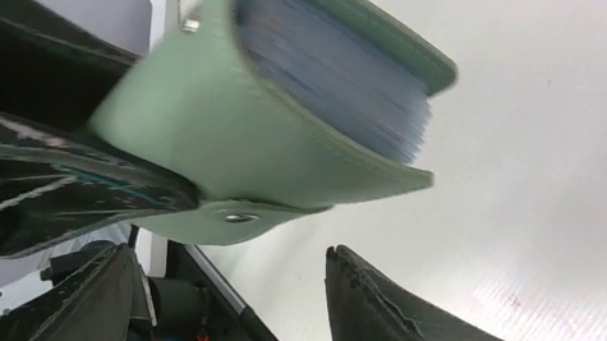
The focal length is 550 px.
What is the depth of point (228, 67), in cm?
11.2
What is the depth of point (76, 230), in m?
0.19
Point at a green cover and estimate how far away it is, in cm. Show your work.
Pixel: (192, 114)
Edges: (182, 31), (353, 202)
Apparent span = sqrt((353 - 182)^2 + (202 - 31)^2) = 242 px
Actual span: about 6.2 cm
Depth = focal length * actual span / apparent span = 550 * 6.2 / 242 = 14.1 cm
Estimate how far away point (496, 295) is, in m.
0.34
